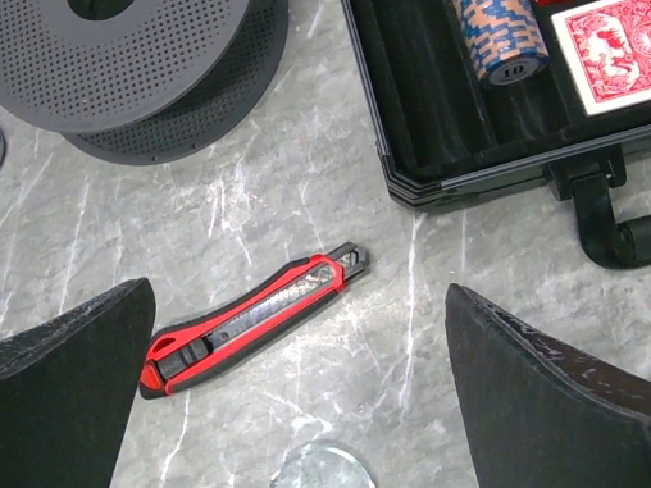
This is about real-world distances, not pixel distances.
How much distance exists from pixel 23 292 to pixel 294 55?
24.9 cm

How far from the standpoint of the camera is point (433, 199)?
295mm

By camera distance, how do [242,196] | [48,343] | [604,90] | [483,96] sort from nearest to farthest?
[48,343]
[604,90]
[483,96]
[242,196]

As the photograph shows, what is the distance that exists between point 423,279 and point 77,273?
0.233 meters

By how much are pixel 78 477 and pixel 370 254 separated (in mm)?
248

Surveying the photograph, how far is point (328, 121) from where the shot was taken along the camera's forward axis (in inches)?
14.09

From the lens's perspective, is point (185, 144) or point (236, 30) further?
point (185, 144)

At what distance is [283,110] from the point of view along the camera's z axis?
36.5 centimetres

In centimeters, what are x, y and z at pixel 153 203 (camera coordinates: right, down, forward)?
(-11.7, -2.8, 37.4)

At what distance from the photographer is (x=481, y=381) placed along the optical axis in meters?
0.117

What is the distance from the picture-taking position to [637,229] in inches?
11.41

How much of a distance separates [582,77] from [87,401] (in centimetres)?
29.8

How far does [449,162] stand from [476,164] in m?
0.014

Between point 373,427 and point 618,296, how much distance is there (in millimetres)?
156

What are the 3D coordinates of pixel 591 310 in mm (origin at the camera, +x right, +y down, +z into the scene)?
(148, 37, 309)

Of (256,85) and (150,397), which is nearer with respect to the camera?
(150,397)

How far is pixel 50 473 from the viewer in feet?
0.309

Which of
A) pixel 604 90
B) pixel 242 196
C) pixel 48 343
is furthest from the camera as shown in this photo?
pixel 242 196

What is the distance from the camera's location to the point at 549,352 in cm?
9.6

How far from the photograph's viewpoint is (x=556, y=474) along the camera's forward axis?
8.1cm

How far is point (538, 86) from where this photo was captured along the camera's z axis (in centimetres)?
31.7

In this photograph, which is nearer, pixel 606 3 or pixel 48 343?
pixel 48 343

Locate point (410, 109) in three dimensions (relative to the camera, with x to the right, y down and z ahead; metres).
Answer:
(0.051, -0.081, 0.332)
